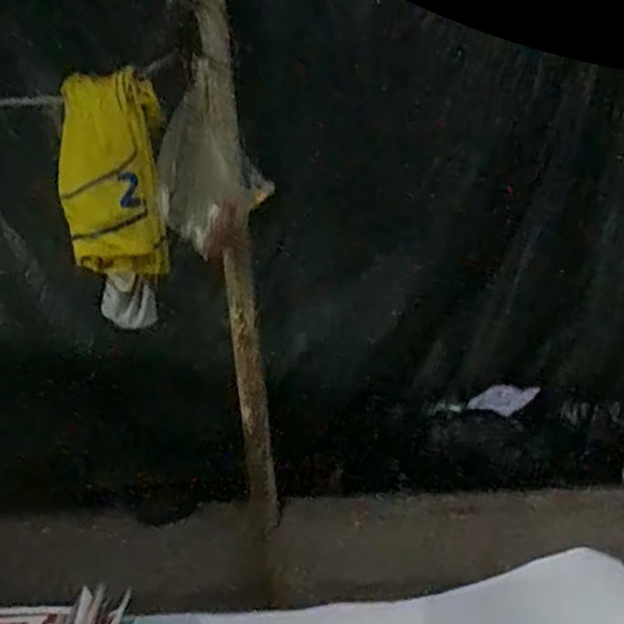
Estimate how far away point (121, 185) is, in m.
1.311
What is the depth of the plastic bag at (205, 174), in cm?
136.7
